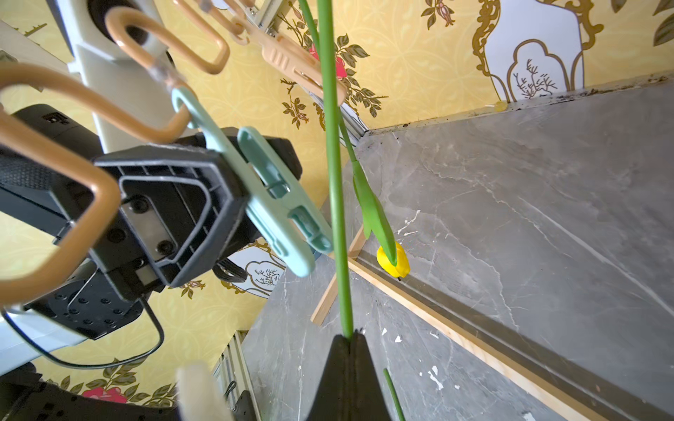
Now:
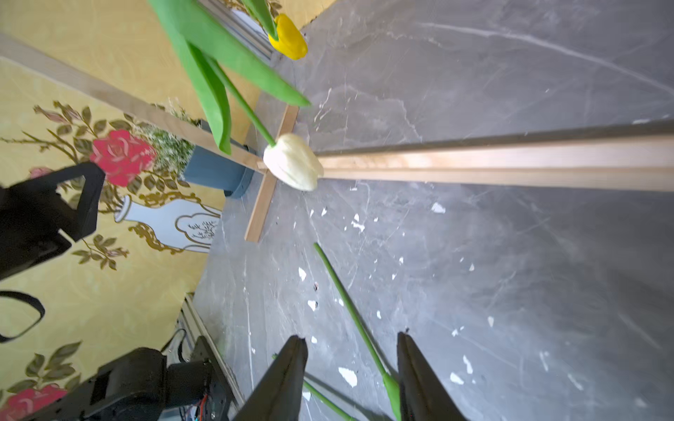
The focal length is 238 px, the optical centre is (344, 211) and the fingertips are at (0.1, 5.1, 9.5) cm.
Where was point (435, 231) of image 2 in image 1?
out of view
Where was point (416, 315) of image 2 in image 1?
out of view
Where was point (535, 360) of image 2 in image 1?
out of view
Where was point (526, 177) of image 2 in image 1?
out of view
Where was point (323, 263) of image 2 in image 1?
[391, 397]
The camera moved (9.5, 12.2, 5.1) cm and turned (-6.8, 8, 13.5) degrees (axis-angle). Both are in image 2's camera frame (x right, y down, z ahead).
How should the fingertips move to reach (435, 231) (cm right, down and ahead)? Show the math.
In image 1: out of view, so can't triangulate
Depth: about 22.2 cm
Right of the camera: about 8.5 cm
Down from the camera: about 1.7 cm
Offset = (right, down, depth) - fingertips = (8.5, 1.7, 22.2) - (0.1, 5.1, 9.5) = (8.4, -3.4, 12.7) cm
Would the fingertips close on that exact spot? no
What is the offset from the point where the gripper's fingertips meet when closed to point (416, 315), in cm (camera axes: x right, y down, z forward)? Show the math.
In image 1: out of view, so can't triangulate
Depth: about 21.2 cm
Right of the camera: about 6.4 cm
Down from the camera: about 8.7 cm
Offset = (right, down, depth) - fingertips = (6.4, 8.7, 21.2) - (0.1, 5.1, 9.5) = (6.3, 3.6, 11.7) cm
Would the fingertips close on that exact spot? no
